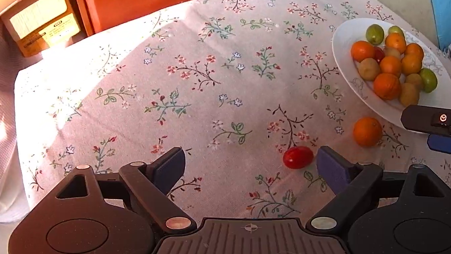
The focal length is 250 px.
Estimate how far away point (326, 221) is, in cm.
6.2
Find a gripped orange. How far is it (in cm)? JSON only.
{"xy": [367, 128], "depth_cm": 21.3}
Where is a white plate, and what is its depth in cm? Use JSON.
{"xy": [352, 31], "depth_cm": 32.5}
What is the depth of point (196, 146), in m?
0.204
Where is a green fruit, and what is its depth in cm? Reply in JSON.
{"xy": [427, 76], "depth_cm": 26.2}
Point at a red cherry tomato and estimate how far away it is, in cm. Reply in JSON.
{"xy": [298, 157], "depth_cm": 19.4}
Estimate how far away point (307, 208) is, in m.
0.179
